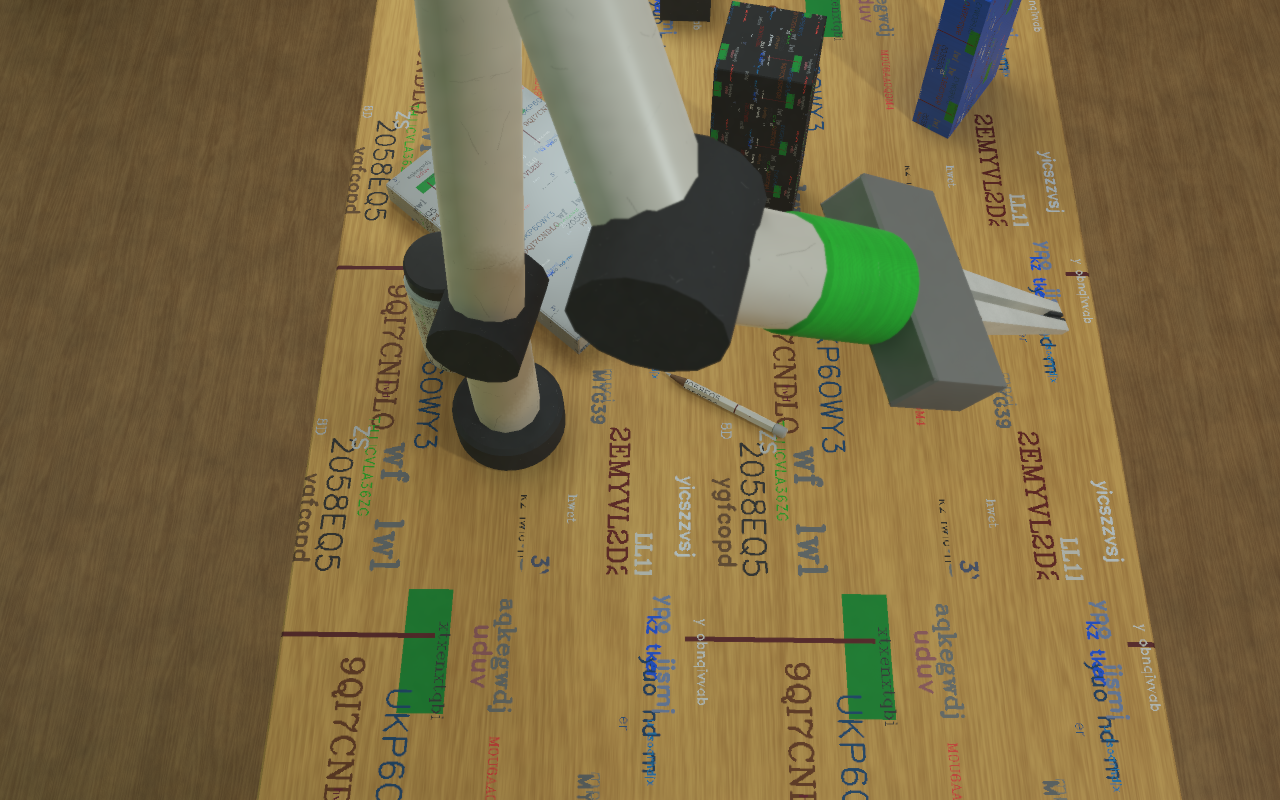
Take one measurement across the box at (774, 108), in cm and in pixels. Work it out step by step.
True span: about 7.5 cm
Edges: (712, 98), (810, 114)
Span in the image = sqrt((810 - 712)^2 + (114 - 98)^2) = 99 px
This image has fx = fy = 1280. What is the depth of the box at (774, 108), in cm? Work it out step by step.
Distance = focal length * true span / span in the image = 1280 * 7.5 / 99 = 97.0 cm
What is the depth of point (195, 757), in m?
1.650
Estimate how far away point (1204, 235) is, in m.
2.019
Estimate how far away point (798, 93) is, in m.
0.954
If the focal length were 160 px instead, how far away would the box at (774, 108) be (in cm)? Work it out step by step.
Distance = focal length * true span / span in the image = 160 * 7.5 / 99 = 12.1 cm
